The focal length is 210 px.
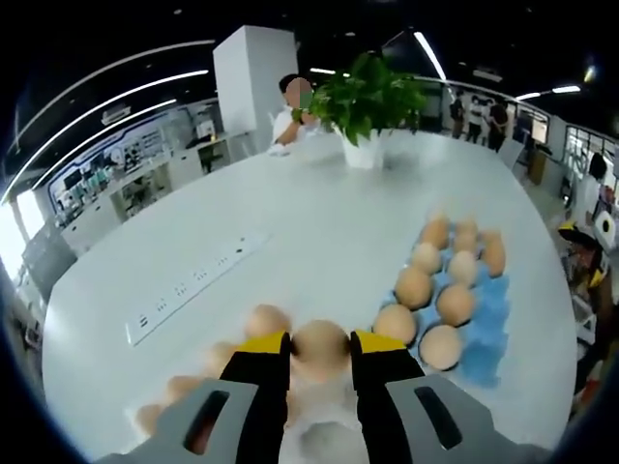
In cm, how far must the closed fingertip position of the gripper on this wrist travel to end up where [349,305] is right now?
11.1

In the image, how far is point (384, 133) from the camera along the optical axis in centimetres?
52.1

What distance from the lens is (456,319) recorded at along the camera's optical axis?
0.473ft

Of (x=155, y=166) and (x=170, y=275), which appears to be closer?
(x=170, y=275)

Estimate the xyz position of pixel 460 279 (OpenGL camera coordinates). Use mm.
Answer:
(156, -47, -178)

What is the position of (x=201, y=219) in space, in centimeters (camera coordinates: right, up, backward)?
(-27.2, 3.9, -43.3)

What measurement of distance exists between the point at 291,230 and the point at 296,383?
10.32 inches

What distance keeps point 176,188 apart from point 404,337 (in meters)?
2.658

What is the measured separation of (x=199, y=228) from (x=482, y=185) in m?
0.799

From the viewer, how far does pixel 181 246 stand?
0.354 meters

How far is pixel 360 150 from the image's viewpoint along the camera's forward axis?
1.880ft

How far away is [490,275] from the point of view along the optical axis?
0.610 feet

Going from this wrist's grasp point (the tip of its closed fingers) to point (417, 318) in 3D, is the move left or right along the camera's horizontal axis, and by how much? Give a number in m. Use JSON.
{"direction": "right", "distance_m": 0.096}

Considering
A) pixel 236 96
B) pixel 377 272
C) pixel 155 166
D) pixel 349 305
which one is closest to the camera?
pixel 349 305

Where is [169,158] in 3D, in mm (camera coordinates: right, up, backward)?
(-1698, 910, -1808)

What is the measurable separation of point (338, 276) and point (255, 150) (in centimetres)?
306.5

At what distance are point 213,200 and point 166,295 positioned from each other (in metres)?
0.335

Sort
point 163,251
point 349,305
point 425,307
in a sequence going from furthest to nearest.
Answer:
point 163,251 → point 349,305 → point 425,307

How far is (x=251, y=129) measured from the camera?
8.869 feet

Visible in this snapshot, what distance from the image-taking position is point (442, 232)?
0.774 feet

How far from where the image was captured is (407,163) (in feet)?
2.052

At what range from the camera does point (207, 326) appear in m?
0.209

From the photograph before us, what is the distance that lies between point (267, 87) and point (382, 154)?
9.562 feet

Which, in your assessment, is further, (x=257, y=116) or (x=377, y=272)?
(x=257, y=116)

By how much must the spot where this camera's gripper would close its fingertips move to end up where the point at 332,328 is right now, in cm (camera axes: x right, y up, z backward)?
(1.2, -0.1, 1.8)

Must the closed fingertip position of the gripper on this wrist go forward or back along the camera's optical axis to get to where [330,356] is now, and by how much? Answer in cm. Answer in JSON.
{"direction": "back", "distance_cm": 2.7}

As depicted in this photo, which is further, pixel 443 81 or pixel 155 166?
pixel 443 81
